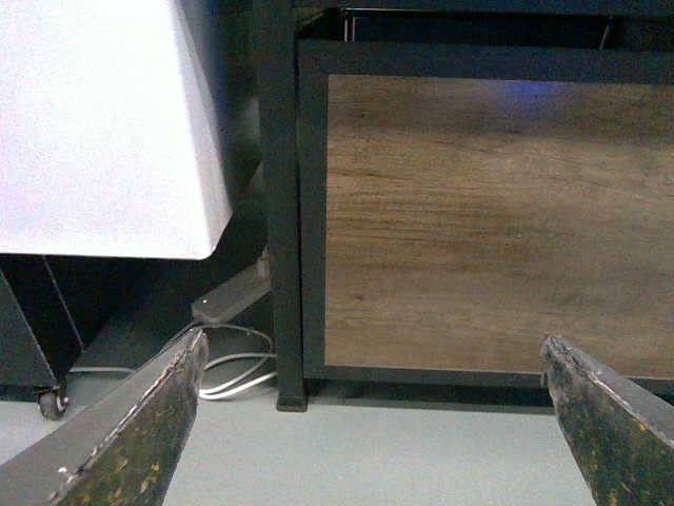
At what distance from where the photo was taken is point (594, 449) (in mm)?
82

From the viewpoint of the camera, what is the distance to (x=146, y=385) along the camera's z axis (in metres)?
0.077

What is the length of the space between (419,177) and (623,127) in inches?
7.89

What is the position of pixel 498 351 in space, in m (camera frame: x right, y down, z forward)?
(0.224, 0.130, 0.575)

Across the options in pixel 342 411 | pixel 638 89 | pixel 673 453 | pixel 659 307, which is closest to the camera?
pixel 673 453

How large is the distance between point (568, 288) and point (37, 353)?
2.516 ft

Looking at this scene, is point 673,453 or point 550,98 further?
point 550,98

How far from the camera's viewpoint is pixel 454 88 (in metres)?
0.393

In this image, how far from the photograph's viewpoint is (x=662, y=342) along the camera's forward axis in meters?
0.548

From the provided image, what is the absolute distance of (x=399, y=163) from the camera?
432 mm

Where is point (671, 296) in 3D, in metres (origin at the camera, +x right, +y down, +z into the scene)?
(0.412, 0.049, 0.510)

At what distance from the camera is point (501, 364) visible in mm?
587

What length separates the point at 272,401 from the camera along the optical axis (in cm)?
70.9

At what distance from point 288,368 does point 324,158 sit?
346 millimetres

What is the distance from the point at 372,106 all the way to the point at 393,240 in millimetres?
153

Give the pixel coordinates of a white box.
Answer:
(95, 117)

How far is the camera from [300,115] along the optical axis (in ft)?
1.364

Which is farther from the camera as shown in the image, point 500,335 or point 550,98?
point 500,335
